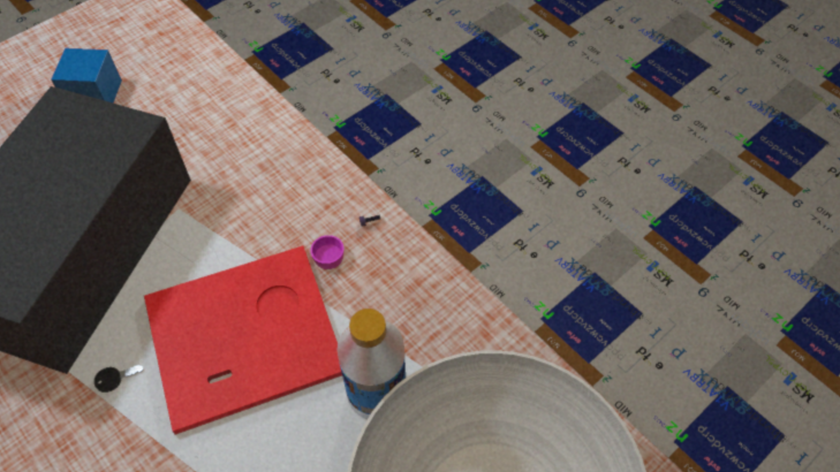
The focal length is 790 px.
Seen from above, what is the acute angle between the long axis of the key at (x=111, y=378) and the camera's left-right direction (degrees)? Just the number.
40
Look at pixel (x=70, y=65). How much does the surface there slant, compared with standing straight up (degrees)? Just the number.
90
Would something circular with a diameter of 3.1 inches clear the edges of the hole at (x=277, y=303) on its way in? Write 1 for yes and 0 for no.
0
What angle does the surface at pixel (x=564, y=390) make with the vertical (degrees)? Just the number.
28
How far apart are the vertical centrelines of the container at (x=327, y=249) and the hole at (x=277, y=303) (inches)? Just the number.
3.1
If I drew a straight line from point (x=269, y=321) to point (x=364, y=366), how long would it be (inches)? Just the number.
7.0
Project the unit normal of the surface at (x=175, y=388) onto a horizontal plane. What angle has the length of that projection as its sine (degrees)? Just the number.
0
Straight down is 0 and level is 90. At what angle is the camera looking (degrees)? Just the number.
33
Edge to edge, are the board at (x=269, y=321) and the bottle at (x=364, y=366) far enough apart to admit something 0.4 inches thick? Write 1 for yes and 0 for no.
0
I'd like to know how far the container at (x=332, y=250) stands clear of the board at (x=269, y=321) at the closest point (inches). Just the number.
0.2
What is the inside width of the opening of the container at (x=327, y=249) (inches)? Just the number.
1.3
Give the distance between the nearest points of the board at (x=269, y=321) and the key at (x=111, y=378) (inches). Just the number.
0.6
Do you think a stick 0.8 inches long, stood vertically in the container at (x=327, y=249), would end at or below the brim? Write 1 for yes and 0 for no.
0
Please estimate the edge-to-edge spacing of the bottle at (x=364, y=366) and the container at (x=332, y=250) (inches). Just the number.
4.6
